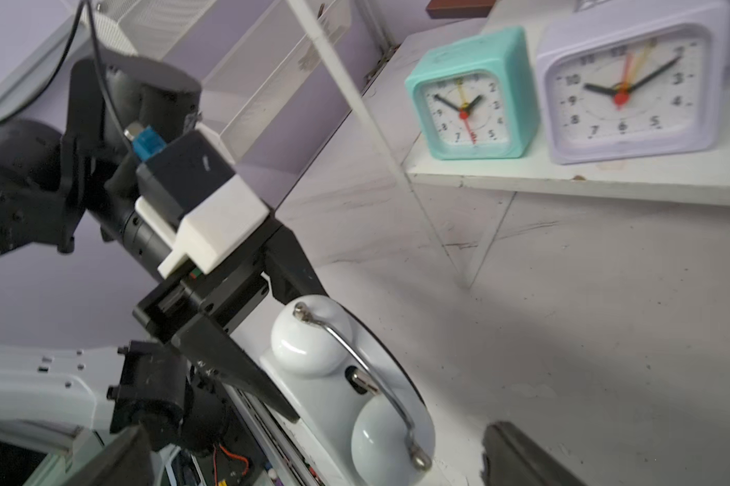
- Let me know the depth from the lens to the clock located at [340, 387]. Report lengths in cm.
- The depth is 15.0 cm.
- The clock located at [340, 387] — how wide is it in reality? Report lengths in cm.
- Somewhere near 4.6 cm.
